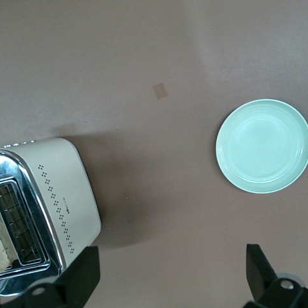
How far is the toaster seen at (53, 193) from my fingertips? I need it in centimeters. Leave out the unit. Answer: 33.9
